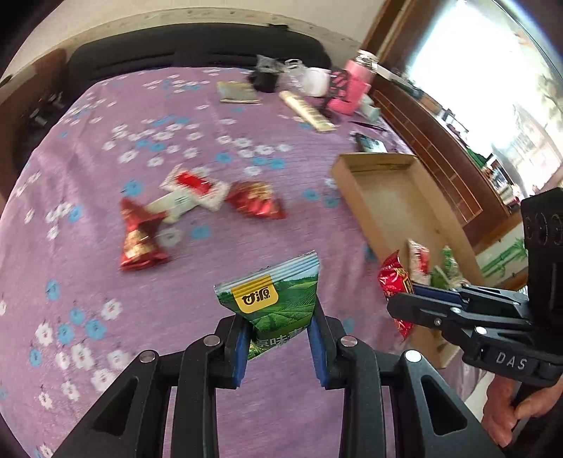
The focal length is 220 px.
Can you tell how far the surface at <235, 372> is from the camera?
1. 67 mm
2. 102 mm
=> 1
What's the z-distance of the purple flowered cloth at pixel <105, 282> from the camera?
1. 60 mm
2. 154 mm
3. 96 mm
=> 2
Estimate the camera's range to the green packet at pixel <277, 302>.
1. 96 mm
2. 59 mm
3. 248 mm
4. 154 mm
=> 1
